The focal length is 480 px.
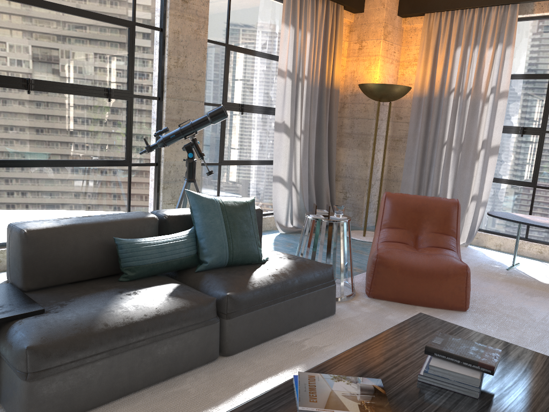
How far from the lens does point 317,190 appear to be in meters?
6.04

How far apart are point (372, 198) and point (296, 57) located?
221cm

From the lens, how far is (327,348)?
9.06 ft

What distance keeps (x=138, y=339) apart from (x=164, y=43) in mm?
3129

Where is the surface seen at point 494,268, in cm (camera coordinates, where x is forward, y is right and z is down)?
(485, 224, 64)

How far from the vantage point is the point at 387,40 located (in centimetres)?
613

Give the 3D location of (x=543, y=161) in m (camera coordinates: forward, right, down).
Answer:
(5.40, 3.06, -0.51)

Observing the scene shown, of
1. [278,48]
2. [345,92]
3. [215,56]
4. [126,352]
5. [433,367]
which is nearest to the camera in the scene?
[433,367]

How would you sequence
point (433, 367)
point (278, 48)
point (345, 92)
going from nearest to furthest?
point (433, 367) < point (278, 48) < point (345, 92)

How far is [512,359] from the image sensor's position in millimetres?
2128

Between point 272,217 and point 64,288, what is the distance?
3.61 metres

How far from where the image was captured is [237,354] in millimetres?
2625

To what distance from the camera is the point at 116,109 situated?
4.21 metres

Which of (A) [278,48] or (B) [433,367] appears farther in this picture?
(A) [278,48]

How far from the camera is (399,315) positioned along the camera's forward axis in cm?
339

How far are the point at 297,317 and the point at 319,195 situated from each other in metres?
3.18

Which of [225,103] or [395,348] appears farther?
[225,103]

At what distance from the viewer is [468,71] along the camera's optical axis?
18.5 feet

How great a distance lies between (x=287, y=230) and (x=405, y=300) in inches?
91.1

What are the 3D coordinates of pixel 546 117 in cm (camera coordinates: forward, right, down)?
(535, 306, -99)

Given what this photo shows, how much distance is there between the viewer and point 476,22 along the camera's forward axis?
219 inches

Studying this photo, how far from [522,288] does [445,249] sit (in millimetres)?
911
